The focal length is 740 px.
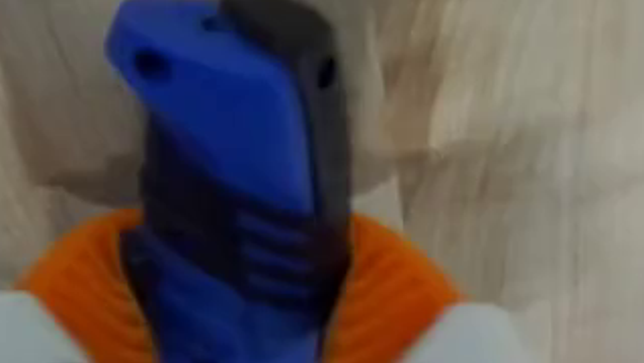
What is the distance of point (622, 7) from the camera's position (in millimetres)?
205

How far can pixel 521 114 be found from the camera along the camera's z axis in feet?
0.712

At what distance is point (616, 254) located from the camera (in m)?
0.256

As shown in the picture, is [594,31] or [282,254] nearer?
[282,254]

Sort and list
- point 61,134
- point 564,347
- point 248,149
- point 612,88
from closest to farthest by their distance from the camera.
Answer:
point 248,149 → point 61,134 → point 612,88 → point 564,347

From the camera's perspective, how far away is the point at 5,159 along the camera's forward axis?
0.192 m

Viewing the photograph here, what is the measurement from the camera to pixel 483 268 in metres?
0.249

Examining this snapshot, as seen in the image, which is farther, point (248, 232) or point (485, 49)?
point (485, 49)

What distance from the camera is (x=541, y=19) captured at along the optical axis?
0.662 feet

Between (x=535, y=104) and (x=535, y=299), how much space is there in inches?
3.04

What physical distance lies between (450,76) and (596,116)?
0.155 ft

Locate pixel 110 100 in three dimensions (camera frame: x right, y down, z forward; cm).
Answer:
(-5.5, -2.1, 18.9)

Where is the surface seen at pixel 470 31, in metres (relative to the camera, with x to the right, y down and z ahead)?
(0.038, -0.039, 0.200)

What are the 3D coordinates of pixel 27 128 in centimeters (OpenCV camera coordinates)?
(-7.8, -1.4, 18.8)

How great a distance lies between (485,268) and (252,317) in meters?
0.107

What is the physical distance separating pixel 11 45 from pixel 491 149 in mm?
135

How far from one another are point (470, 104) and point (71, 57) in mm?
108

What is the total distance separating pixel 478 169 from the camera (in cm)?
22.6

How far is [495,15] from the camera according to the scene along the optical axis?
7.81 inches

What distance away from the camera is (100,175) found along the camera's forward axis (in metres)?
0.201

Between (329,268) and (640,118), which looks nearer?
(329,268)

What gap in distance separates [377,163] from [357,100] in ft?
0.073

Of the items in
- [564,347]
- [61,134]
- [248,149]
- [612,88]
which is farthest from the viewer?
[564,347]
